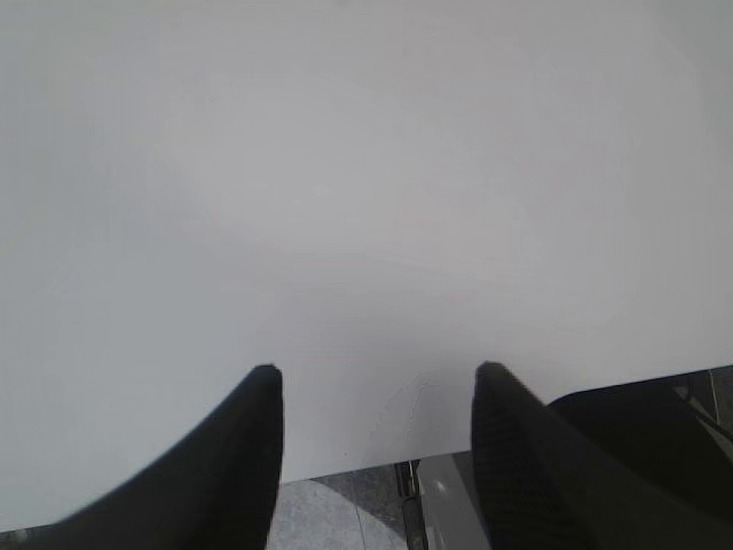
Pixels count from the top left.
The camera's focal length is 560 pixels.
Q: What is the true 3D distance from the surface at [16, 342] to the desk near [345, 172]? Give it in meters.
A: 0.233
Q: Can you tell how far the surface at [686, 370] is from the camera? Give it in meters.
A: 0.360
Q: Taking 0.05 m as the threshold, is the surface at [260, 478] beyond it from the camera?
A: yes
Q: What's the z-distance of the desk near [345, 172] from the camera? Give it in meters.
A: 0.358
